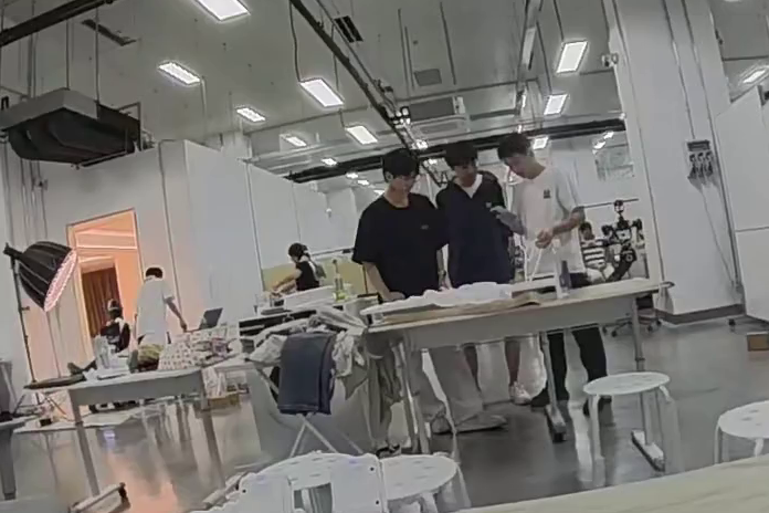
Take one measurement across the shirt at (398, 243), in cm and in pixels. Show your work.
Actual size ≈ 51.1 cm
Endpoints: (355, 237), (438, 249)
Size in the image = √((438 - 355)² + (249 - 237)²) = 84 px
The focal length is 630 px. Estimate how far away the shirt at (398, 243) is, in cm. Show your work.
Distance from the camera = focal length · actual size / size in the image = 630 · 51.1 / 84 = 383.2 cm
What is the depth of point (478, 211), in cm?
378.2
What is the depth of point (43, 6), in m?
5.357
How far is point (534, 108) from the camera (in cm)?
780.7
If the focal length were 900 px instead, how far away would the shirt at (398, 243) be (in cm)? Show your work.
Distance from the camera = focal length · actual size / size in the image = 900 · 51.1 / 84 = 547.5 cm
